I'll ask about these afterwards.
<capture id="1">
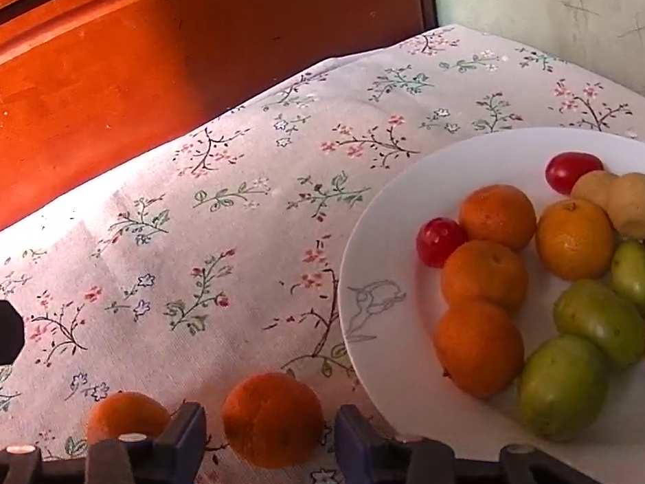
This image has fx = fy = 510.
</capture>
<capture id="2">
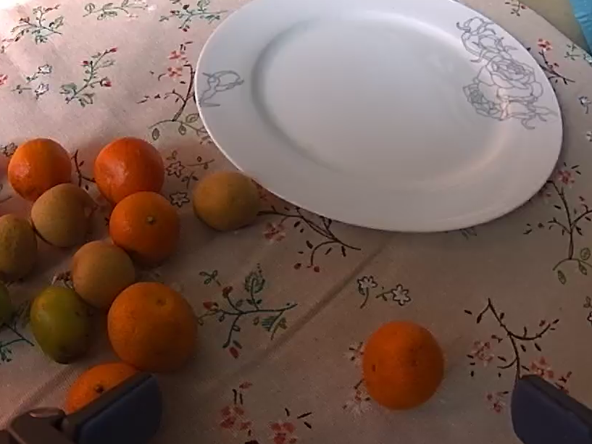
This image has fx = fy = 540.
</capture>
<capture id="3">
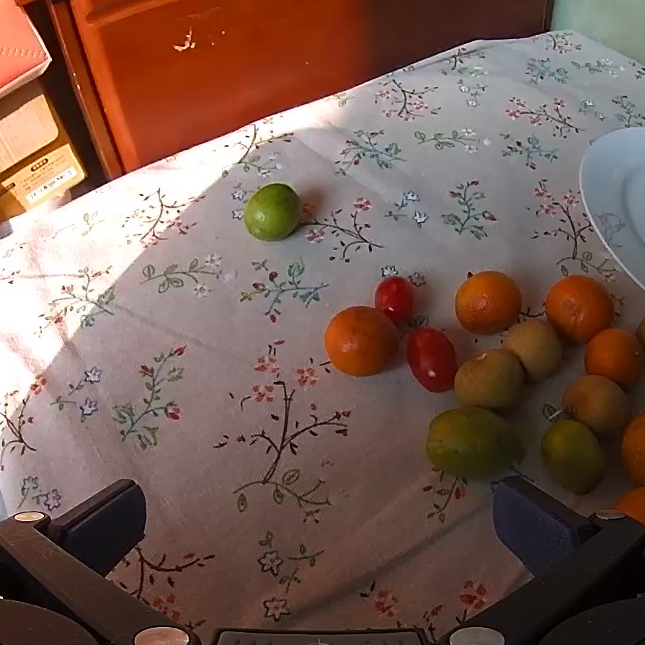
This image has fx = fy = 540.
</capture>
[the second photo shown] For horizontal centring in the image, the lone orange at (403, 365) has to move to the left.
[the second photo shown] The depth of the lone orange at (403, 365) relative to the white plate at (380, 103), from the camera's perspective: closer.
